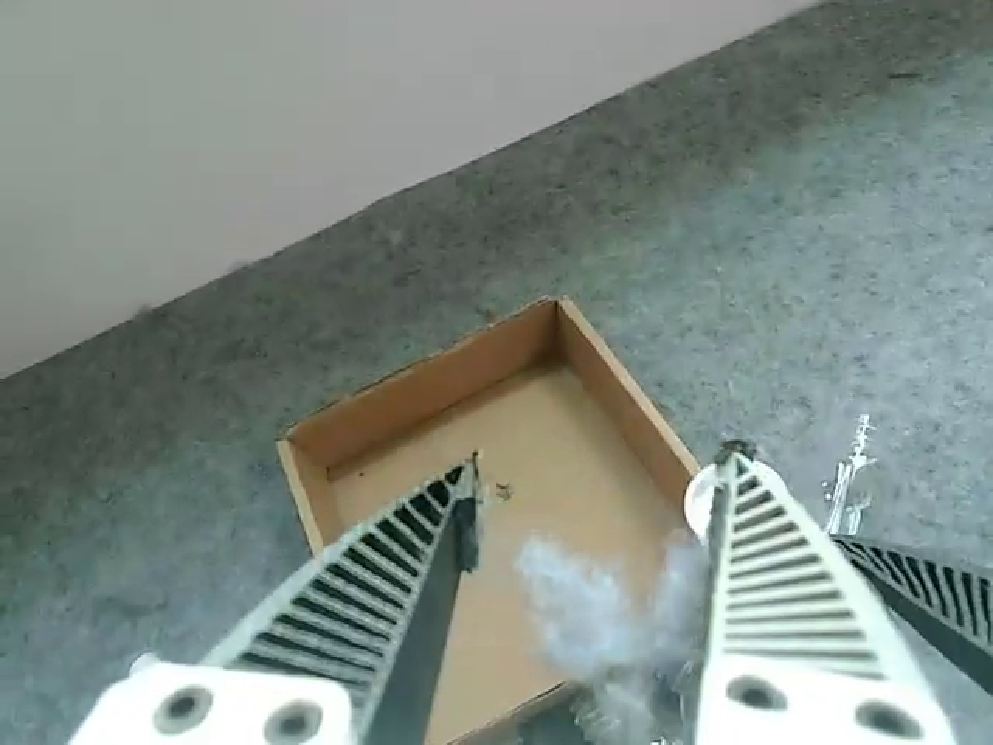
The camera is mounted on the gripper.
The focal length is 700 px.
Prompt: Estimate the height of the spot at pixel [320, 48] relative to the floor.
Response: Its height is 2.6in.

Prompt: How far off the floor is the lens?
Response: The camera is at 11.5in.

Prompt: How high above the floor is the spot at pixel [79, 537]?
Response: Its height is 0.0in.

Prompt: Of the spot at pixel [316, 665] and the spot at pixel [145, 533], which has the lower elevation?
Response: It's the spot at pixel [145, 533].

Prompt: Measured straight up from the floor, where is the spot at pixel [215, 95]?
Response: It's 2.7in up.

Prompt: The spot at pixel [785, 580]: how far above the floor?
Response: It's 7.7in up.

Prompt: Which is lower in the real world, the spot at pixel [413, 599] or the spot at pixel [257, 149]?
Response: It's the spot at pixel [257, 149].

